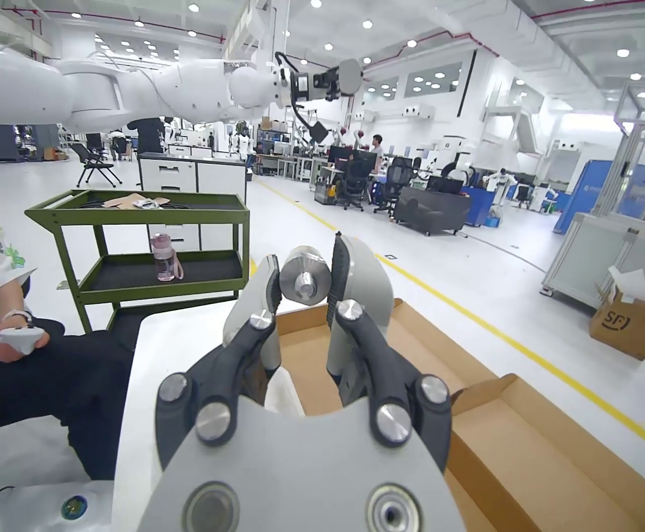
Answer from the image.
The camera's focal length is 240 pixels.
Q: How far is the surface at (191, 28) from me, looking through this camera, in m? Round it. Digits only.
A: 5.36
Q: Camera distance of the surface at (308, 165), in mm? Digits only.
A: 5620
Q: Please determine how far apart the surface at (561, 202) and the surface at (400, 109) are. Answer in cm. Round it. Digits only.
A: 422
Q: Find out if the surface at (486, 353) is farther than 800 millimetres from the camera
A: yes
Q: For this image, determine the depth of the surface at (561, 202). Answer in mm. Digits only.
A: 4864
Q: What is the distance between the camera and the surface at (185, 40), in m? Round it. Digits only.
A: 5.59
